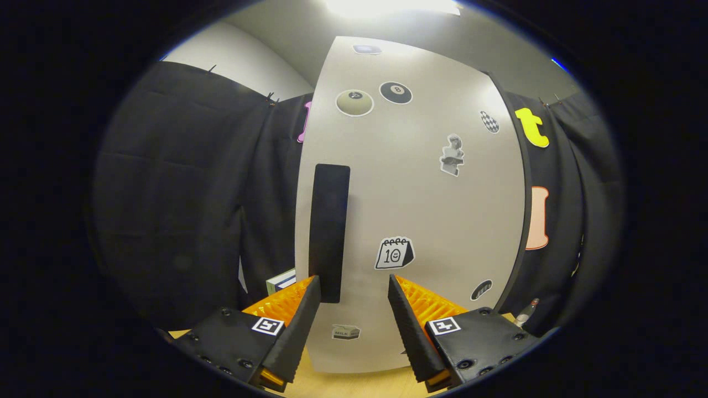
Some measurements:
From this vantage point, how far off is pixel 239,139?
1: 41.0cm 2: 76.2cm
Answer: 2
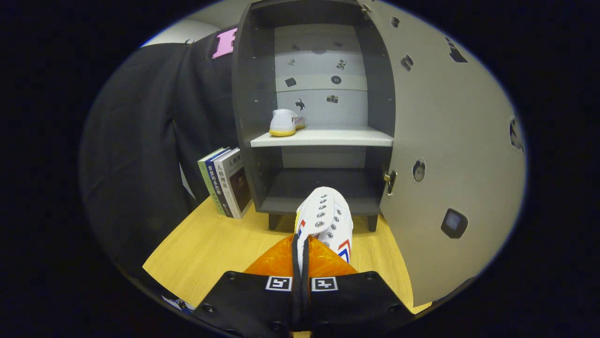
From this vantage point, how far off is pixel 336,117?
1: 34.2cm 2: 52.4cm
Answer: 2
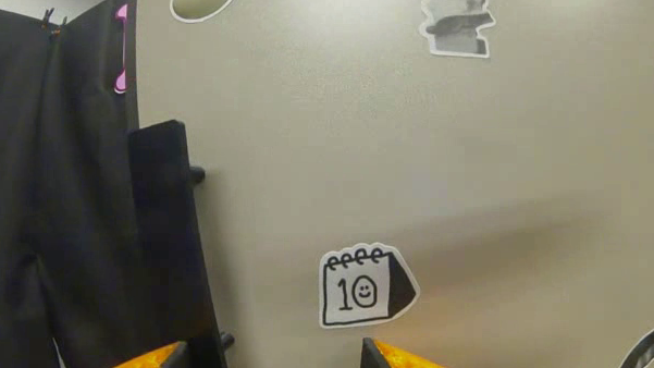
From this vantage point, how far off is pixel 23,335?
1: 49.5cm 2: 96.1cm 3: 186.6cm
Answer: 1
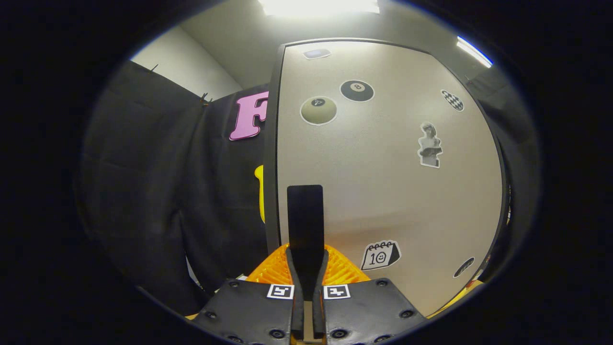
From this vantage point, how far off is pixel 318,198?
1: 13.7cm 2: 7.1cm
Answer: 1
